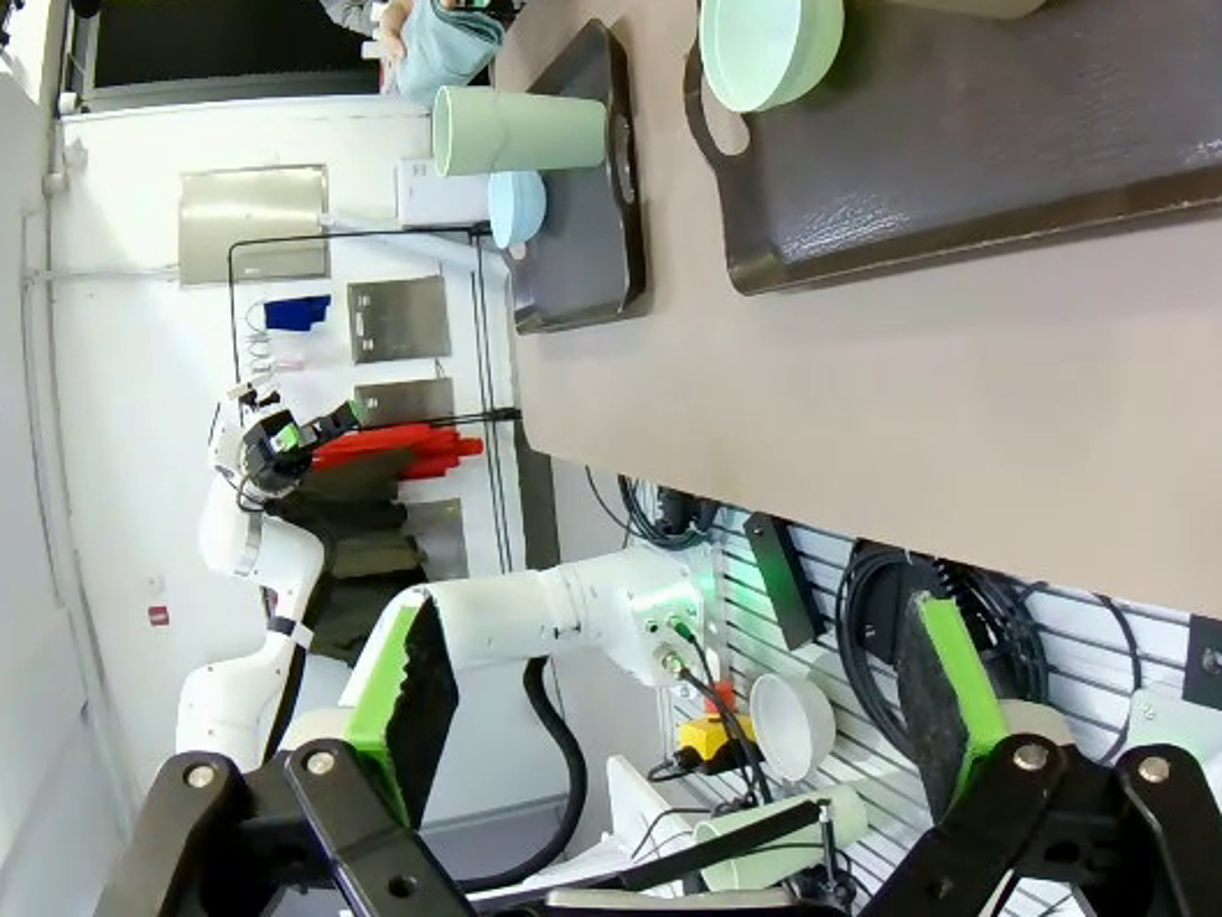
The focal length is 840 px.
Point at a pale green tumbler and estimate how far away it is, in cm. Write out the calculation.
Location: (484, 130)
Edge pixels: (519, 93), (519, 170)
Size in the image = 170 - 93 = 77 px
True size ≈ 7.2 cm
Depth = focal length · true size / size in the image = 840 · 7.2 / 77 = 78.5 cm
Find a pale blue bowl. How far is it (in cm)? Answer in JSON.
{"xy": [517, 193], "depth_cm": 92.0}
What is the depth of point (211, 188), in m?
3.749
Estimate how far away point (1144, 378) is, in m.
0.312
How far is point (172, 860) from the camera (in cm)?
7.1
